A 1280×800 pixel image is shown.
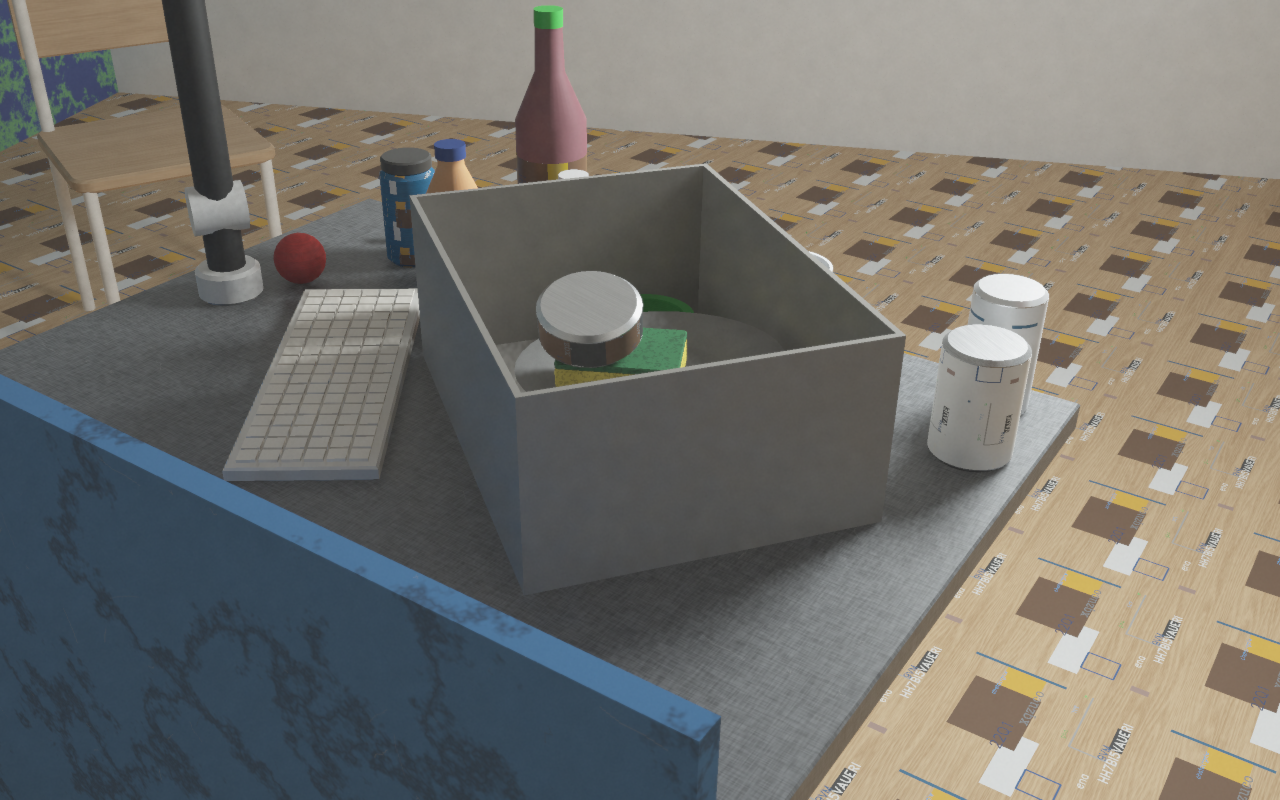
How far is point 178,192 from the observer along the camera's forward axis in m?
3.84

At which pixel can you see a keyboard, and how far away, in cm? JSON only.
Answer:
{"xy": [330, 389], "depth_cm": 116.1}

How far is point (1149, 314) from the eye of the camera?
125.06 inches

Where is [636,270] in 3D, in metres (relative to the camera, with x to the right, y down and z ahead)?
(-0.004, -0.133, 1.285)

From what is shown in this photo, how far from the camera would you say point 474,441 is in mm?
1037

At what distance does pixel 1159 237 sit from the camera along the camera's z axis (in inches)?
142.52

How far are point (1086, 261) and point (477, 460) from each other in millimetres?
2821

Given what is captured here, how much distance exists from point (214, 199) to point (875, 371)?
29.21 inches

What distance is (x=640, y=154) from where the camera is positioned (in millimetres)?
4198

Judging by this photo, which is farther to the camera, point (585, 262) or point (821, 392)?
point (585, 262)

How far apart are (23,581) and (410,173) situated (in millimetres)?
618

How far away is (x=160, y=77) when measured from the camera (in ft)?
15.37

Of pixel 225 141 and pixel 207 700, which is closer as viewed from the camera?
pixel 207 700

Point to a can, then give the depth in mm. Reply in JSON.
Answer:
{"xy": [589, 319], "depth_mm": 980}

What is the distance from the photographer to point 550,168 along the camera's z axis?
4.310ft

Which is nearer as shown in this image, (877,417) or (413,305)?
(877,417)

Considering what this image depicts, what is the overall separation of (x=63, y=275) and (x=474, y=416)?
8.857 ft

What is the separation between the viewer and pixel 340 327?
4.172ft

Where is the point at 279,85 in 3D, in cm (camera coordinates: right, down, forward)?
(-132.8, -115.9, 460.3)
